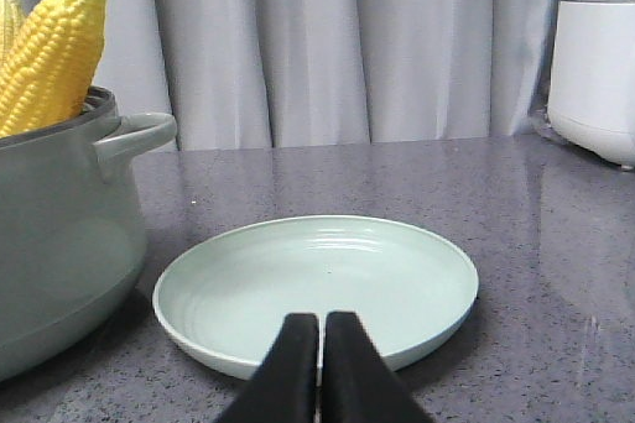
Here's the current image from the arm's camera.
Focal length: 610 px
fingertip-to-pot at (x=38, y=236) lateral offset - Left by 14 cm.
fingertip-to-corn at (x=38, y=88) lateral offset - Left by 15 cm.
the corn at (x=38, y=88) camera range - 33 cm.
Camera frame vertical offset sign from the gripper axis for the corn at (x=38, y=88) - Up.
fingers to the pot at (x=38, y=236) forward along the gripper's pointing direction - 19 cm.
